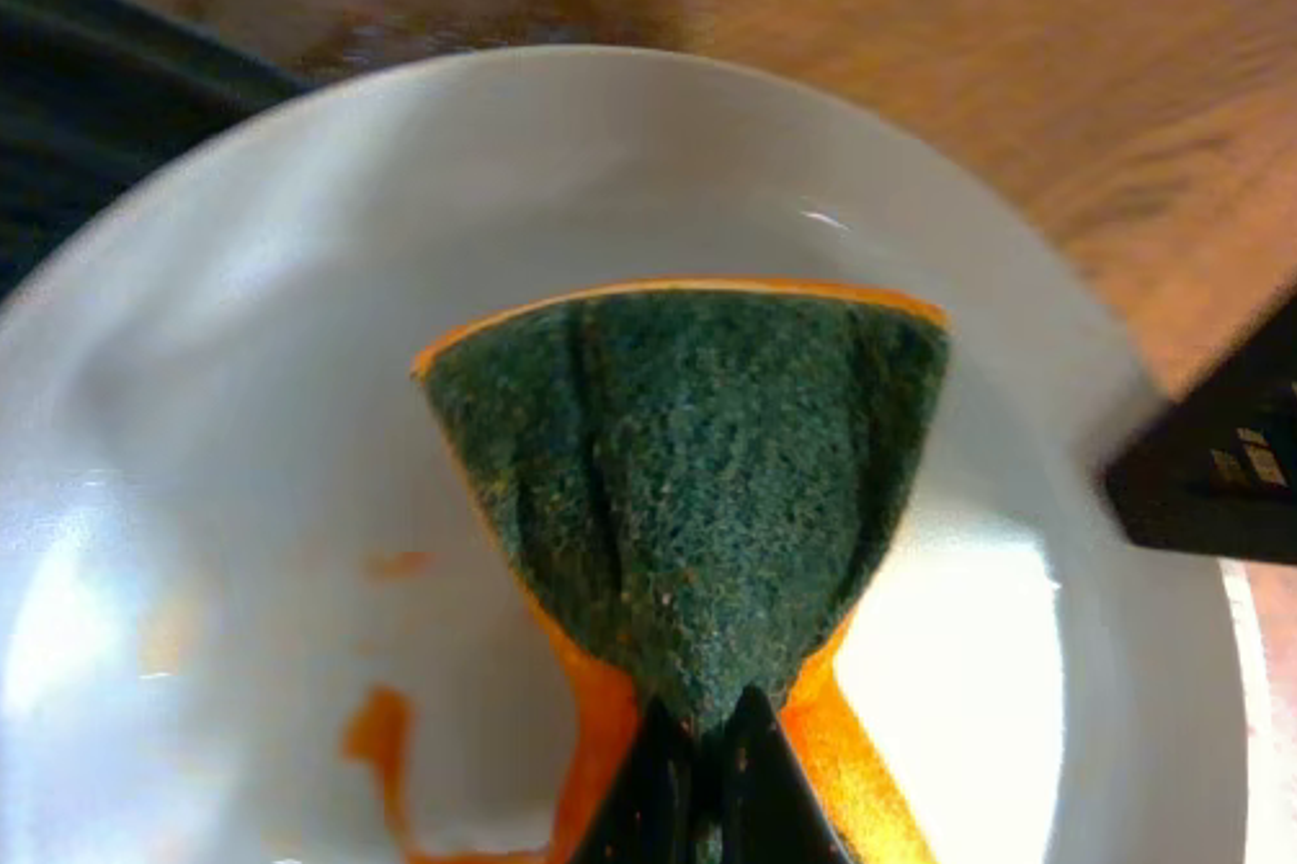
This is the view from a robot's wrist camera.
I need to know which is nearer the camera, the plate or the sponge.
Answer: sponge
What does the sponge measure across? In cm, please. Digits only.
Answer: 5
